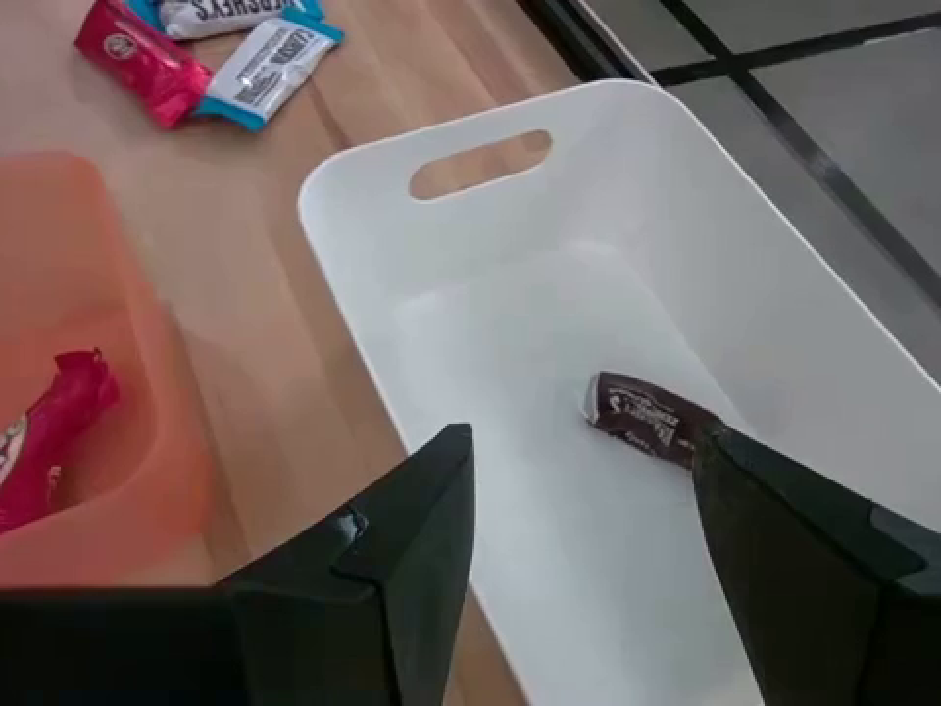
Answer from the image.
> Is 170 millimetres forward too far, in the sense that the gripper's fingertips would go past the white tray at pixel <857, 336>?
yes
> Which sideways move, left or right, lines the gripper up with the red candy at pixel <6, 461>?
left
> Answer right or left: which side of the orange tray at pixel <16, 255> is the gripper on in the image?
right
